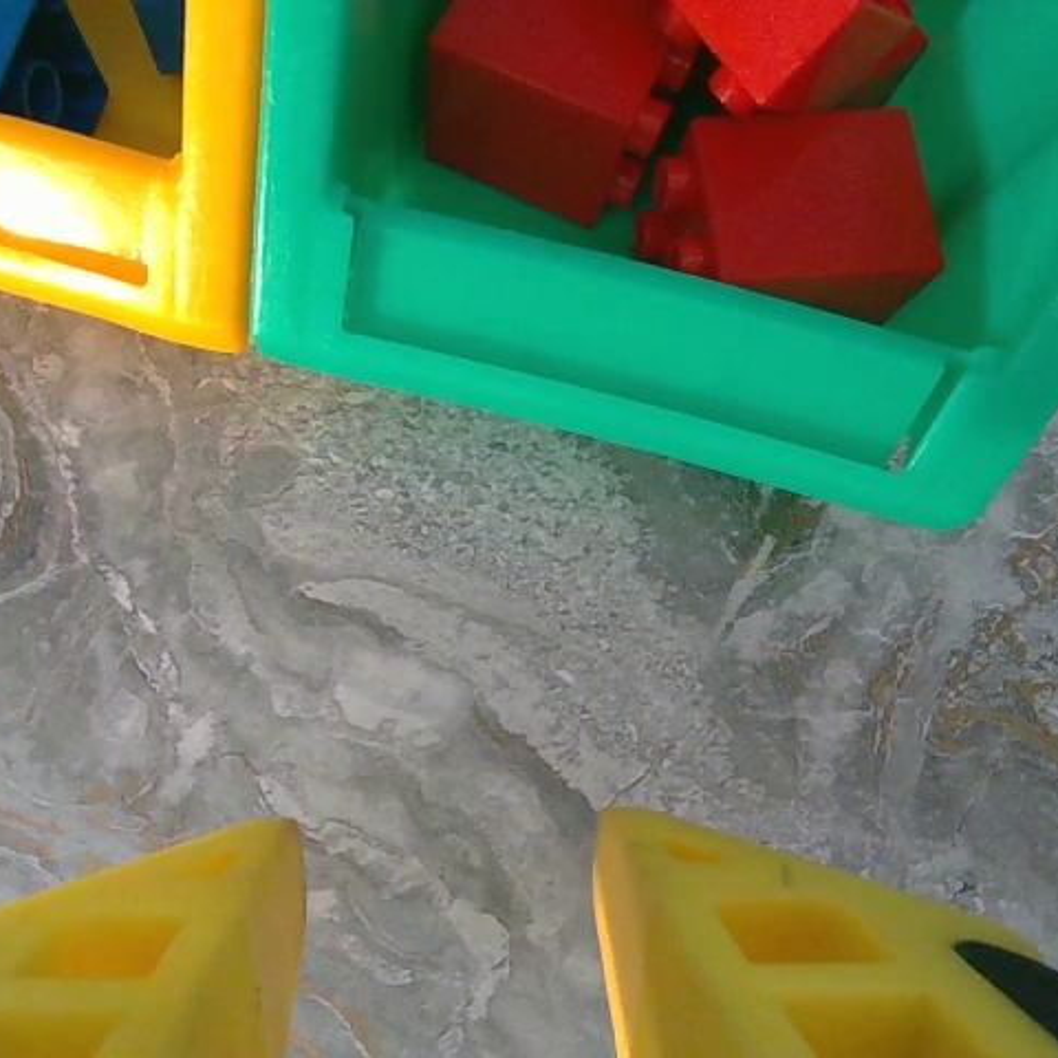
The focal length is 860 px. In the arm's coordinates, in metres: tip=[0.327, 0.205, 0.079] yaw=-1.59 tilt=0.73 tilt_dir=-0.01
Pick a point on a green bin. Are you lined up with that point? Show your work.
Green bin: pixel (402, 274)
Where the gripper would land if it went straight down: (451, 829)
Error right in the picture ~ -0.007 m
Error up in the picture ~ 0.082 m
Picture right, in the arm's axes = (cos(yaw), sin(yaw)) = (cos(-1.59), sin(-1.59)) = (-0.019, -1.000)
Picture up, in the arm's axes = (-sin(yaw), cos(yaw)) = (1.000, -0.019)
Move = error right * picture right + error up * picture up = -0.007 * (-0.019, -1.000) + 0.082 * (1.000, -0.019) = (0.082, 0.005) m
New position = tip + move = (0.327, 0.205) + (0.082, 0.005) = (0.409, 0.210) m
Distance to move = sqrt(0.082**2 + 0.005**2) = 0.082 m
Lined up (within 0.02 m)? 0.082 >= 0.02, so no
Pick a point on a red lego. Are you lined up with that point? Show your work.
Red lego: pixel (803, 208)
Where the gripper would land if it went straight down: (451, 829)
Error right in the picture ~ 0.060 m
Error up in the picture ~ 0.099 m
Picture right, in the arm's axes = (cos(yaw), sin(yaw)) = (cos(-1.59), sin(-1.59)) = (-0.019, -1.000)
Picture up, in the arm's axes = (-sin(yaw), cos(yaw)) = (1.000, -0.019)
Move = error right * picture right + error up * picture up = 0.060 * (-0.019, -1.000) + 0.099 * (1.000, -0.019) = (0.098, -0.062) m
New position = tip + move = (0.327, 0.205) + (0.098, -0.062) = (0.425, 0.143) m
Distance to move = sqrt(0.098**2 + (-0.062)**2) = 0.116 m
Lined up (within 0.02 m)? 0.116 >= 0.02, so no
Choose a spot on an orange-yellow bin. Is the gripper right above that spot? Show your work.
Orange-yellow bin: pixel (122, 225)
Where the gripper would land if it went straight down: (451, 829)
Error right in the picture ~ -0.051 m
Error up in the picture ~ 0.092 m
Picture right, in the arm's axes = (cos(yaw), sin(yaw)) = (cos(-1.59), sin(-1.59)) = (-0.019, -1.000)
Picture up, in the arm's axes = (-sin(yaw), cos(yaw)) = (1.000, -0.019)
Move = error right * picture right + error up * picture up = -0.051 * (-0.019, -1.000) + 0.092 * (1.000, -0.019) = (0.093, 0.049) m
New position = tip + move = (0.327, 0.205) + (0.093, 0.049) = (0.420, 0.254) m
Distance to move = sqrt(0.093**2 + 0.049**2) = 0.105 m
Lined up (within 0.02 m)? 0.105 >= 0.02, so no
